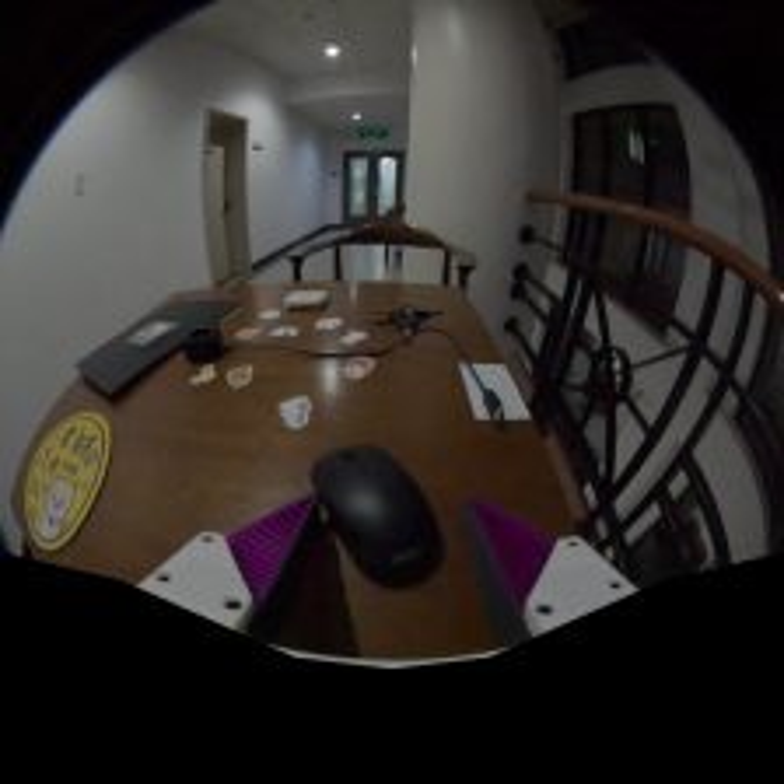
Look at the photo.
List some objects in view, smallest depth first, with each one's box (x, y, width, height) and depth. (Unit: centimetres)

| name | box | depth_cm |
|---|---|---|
| black computer mouse | [312, 444, 132, 144] | 16.5 |
| white paper sticker | [276, 396, 36, 34] | 28.0 |
| white paper sticker | [228, 364, 24, 24] | 32.7 |
| white paper sticker | [189, 364, 28, 21] | 33.1 |
| small black box | [182, 329, 42, 35] | 33.8 |
| white paper card | [458, 364, 74, 56] | 33.9 |
| white paper sticker | [343, 357, 31, 25] | 34.5 |
| white paper card | [126, 322, 52, 24] | 40.6 |
| white box | [284, 290, 45, 22] | 48.1 |
| wooden chair | [290, 206, 186, 84] | 115.1 |

